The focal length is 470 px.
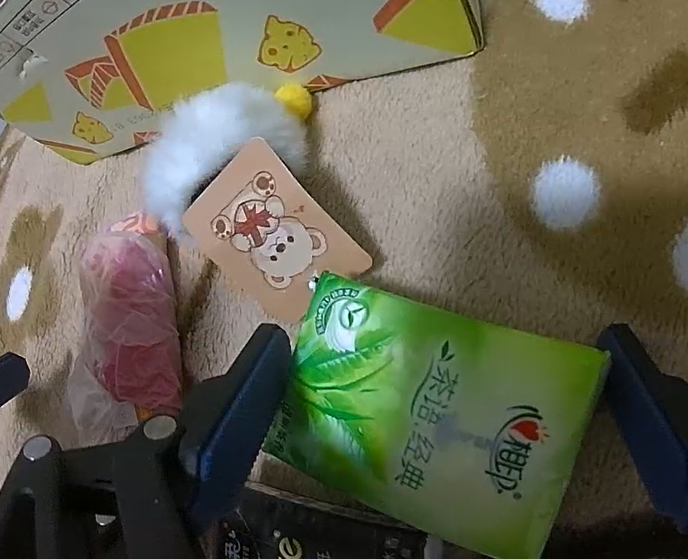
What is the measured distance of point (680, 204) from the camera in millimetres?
106

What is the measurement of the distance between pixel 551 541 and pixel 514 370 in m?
0.053

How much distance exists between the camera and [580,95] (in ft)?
0.414

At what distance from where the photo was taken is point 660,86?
0.373 feet

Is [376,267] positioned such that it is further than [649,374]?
Yes

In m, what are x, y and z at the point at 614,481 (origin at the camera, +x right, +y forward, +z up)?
(0.064, 0.098, -0.054)

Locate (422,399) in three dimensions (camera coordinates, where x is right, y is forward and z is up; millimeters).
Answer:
(16, 102, -27)

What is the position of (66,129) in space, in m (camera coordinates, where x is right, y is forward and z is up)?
(-0.150, 0.209, 0.069)

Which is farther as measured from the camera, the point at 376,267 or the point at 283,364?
the point at 376,267

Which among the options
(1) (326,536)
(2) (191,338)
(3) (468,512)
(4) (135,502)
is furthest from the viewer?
(2) (191,338)

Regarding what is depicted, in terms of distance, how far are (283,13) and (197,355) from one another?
12.3cm

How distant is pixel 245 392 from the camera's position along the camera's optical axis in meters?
0.096

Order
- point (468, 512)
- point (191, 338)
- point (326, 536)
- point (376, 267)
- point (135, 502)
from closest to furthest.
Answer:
1. point (135, 502)
2. point (468, 512)
3. point (326, 536)
4. point (376, 267)
5. point (191, 338)

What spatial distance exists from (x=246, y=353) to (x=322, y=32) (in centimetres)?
10.4

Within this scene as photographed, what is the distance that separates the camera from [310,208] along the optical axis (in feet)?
0.450

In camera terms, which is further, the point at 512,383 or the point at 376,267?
the point at 376,267

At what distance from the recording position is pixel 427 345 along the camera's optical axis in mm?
105

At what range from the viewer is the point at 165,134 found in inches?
5.76

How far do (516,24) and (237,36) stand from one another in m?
0.100

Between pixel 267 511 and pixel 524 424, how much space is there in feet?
0.246

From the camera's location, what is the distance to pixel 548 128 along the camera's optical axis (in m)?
0.129

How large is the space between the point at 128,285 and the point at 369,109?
11.3 centimetres

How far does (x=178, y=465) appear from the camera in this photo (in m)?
0.079
